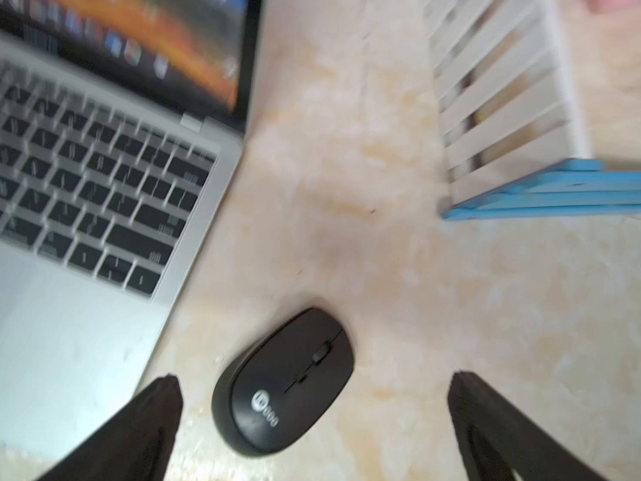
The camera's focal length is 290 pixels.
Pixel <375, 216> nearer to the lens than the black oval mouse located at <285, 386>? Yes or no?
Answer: No.
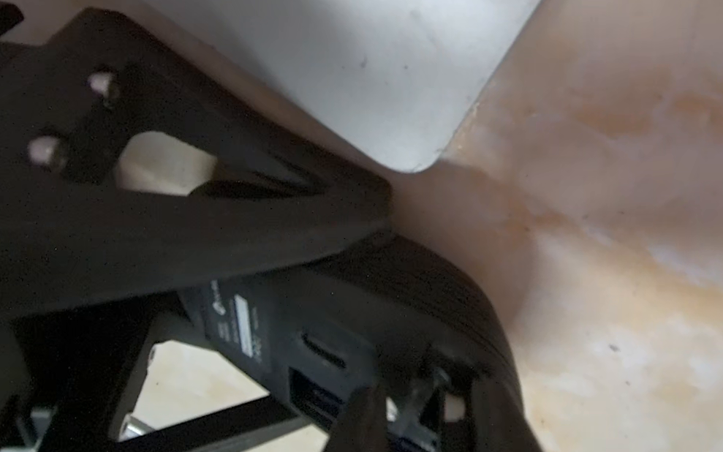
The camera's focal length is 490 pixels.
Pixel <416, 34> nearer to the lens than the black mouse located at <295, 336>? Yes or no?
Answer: Yes.
